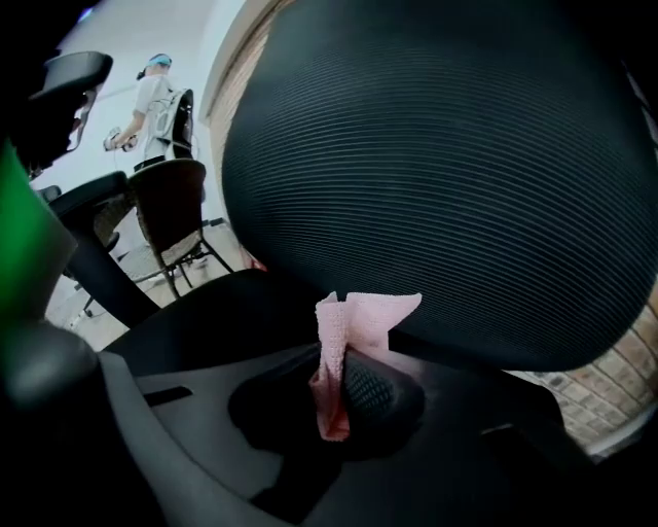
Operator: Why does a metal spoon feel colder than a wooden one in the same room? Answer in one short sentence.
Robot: Metal conducts heat away from your hand faster than wood does.
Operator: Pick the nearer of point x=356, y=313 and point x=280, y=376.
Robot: Point x=280, y=376.
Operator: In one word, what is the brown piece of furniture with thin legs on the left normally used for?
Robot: Sitting
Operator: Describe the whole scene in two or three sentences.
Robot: A pink cloth is held in a dark gripper in the foreground, in front of a large black office chair with a ribbed back. Behind it on the left, someone in a white top stands near a brown chair in a room with white walls. A brick-patterned surface shows around the edges of the black chair.
